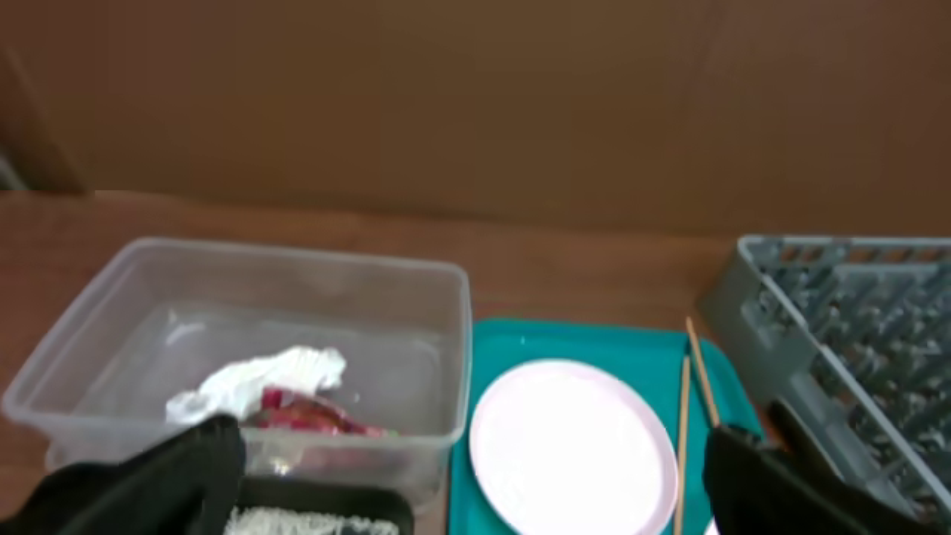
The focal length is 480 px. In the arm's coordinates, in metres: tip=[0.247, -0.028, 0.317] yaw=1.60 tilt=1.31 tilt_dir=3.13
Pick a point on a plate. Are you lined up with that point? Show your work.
Plate: at (569, 443)
Where the gripper would land if lowered vertically: below the image
Gap right in the image ≈ 0.132 m
Gap up in the image ≈ 0.178 m
Image right, in the arm's axes = (cos(yaw), sin(yaw)) = (cos(1.60), sin(1.60)) = (-0.029, 1.000)
Image up, in the arm's axes = (-sin(yaw), cos(yaw)) = (-1.000, -0.029)
Move = gap right * image right + gap up * image up = 0.132 * (-0.029, 1.000) + 0.178 * (-1.000, -0.029) = (-0.182, 0.127) m
Goal = tip + move = (0.247, -0.028) + (-0.182, 0.127) = (0.065, 0.099) m
Length of the move = sqrt((-0.182)^2 + 0.127^2) = 0.222 m
Lined up (within 0.02 m)? 0.222 >= 0.02, so no
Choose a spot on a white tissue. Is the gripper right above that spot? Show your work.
White tissue: at (302, 370)
Where the gripper would land if lowered vertically: below the image
Gap right in the image ≈ -0.117 m
Gap up in the image ≈ 0.214 m
Image right, in the arm's axes = (cos(yaw), sin(yaw)) = (cos(1.60), sin(1.60)) = (-0.029, 1.000)
Image up, in the arm's axes = (-sin(yaw), cos(yaw)) = (-1.000, -0.029)
Move = gap right * image right + gap up * image up = -0.117 * (-0.029, 1.000) + 0.214 * (-1.000, -0.029) = (-0.211, -0.123) m
Goal = tip + move = (0.247, -0.028) + (-0.211, -0.123) = (0.036, -0.151) m
Length of the move = sqrt((-0.211)^2 + (-0.123)^2) = 0.244 m
Lined up (within 0.02 m)? 0.244 >= 0.02, so no
